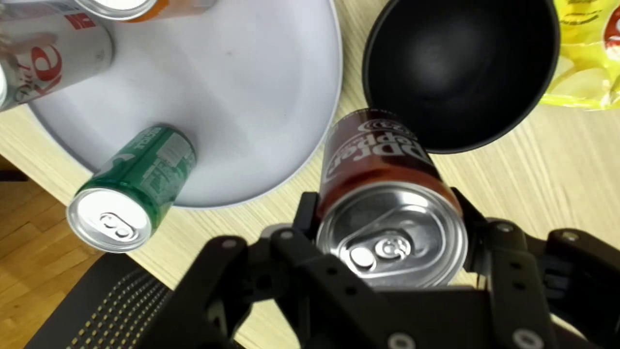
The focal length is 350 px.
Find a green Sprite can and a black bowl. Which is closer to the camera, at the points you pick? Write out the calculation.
Green Sprite can: pixel (141, 180), depth ≈ 24.3 cm
Black bowl: pixel (460, 72), depth ≈ 27.5 cm
Comparison: 24.3 < 27.5
Closer to the camera: green Sprite can
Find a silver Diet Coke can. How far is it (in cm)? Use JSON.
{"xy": [63, 58], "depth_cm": 22.8}
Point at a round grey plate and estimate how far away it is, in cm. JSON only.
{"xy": [252, 97], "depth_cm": 29.9}
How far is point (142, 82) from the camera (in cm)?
29.6
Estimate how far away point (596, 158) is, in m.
0.32
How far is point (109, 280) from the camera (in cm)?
50.4
